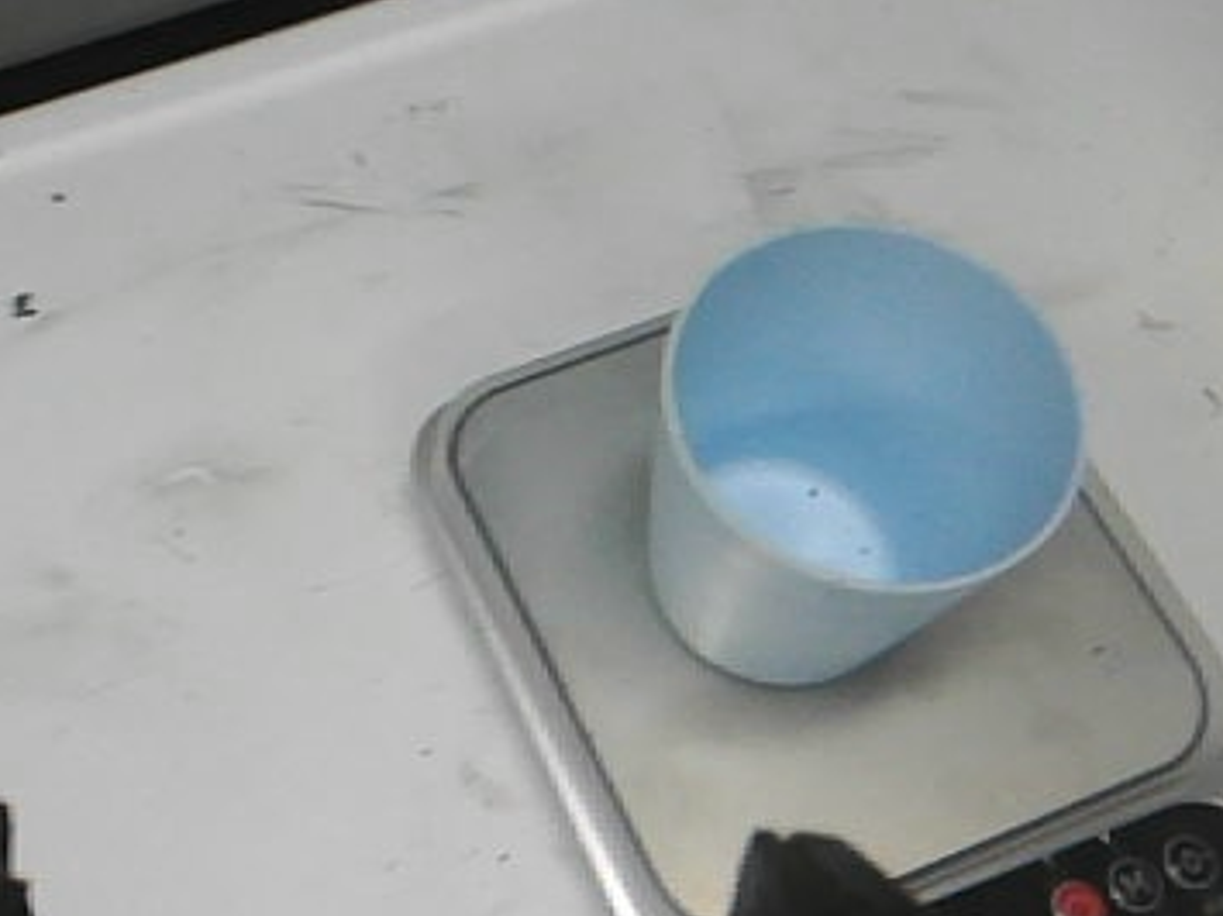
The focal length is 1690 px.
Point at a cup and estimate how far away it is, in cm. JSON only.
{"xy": [873, 414], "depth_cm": 35.3}
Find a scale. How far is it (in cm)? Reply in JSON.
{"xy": [1035, 762], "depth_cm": 36.5}
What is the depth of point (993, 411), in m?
0.321
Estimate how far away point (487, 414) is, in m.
0.394
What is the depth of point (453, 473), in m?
0.389
